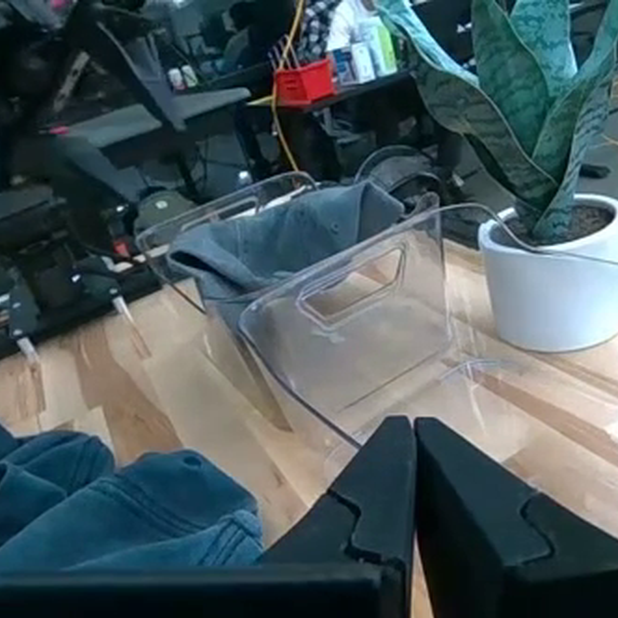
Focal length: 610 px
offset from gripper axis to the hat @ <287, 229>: 70mm left, 33mm down
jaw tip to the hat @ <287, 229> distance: 378mm
